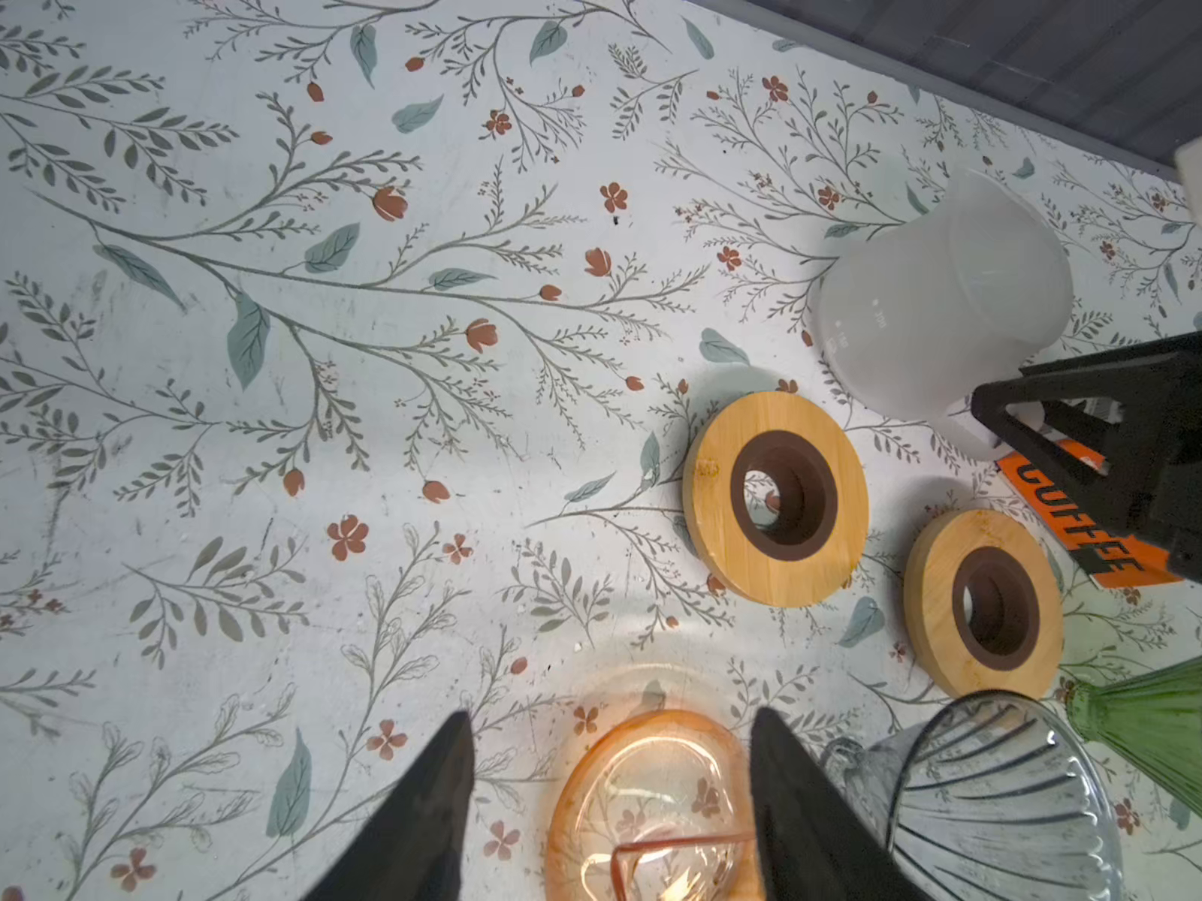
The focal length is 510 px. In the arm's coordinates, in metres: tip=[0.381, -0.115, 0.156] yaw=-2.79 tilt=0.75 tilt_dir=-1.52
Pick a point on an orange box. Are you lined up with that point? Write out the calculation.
Orange box: at (1122, 561)
Spot straight below the gripper: (520, 651)
Offset right in the image ≈ 0.360 m
Offset up in the image ≈ 0.037 m
Image right, in the arm's axes = (cos(yaw), sin(yaw)) = (cos(-2.79), sin(-2.79)) = (-0.939, -0.344)
Image up, in the arm's axes = (-sin(yaw), cos(yaw)) = (0.344, -0.939)
Move = offset right × image right + offset up × image up = 0.360 × (-0.939, -0.344) + 0.037 × (0.344, -0.939) = (-0.325, -0.159) m
New position = tip + move = (0.381, -0.115) + (-0.325, -0.159) = (0.056, -0.274) m
Length of the move = √((-0.325)² + (-0.159)²) = 0.362 m
Lined up (within 0.02 m)? 0.362 ≥ 0.02, so no
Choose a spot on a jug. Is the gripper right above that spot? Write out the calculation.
Jug: at (942, 302)
Spot straight below the gripper: (520, 651)
Offset right in the image ≈ 0.182 m
Offset up in the image ≈ 0.146 m
Image right, in the arm's axes = (cos(yaw), sin(yaw)) = (cos(-2.79), sin(-2.79)) = (-0.939, -0.344)
Image up, in the arm's axes = (-sin(yaw), cos(yaw)) = (0.344, -0.939)
Move = offset right × image right + offset up × image up = 0.182 × (-0.939, -0.344) + 0.146 × (0.344, -0.939) = (-0.121, -0.200) m
New position = tip + move = (0.381, -0.115) + (-0.121, -0.200) = (0.260, -0.315) m
Length of the move = √((-0.121)² + (-0.200)²) = 0.234 m
Lined up (within 0.02 m)? 0.234 ≥ 0.02, so no
